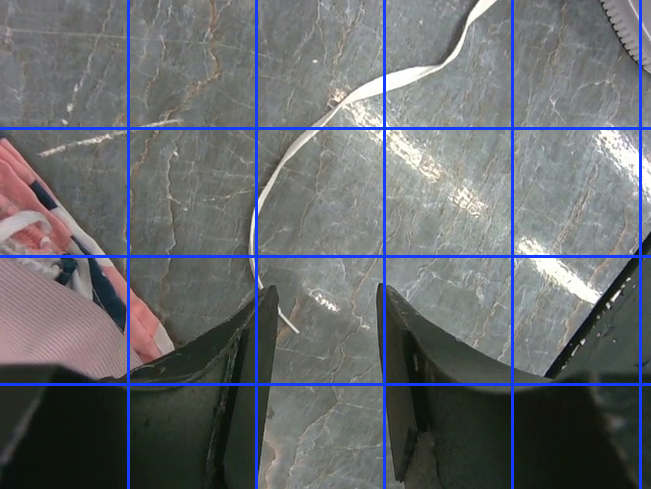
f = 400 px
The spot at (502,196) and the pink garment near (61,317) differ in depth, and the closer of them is the pink garment near (61,317).
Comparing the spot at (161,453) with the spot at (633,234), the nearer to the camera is the spot at (161,453).
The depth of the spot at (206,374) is 7.2 cm.
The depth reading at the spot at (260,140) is 21.1 cm.
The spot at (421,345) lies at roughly 9.2 cm from the camera.
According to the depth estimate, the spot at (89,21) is 18.4 cm from the camera.
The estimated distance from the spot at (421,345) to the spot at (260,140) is 15.4 cm.
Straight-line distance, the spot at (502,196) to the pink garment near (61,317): 24.7 cm.
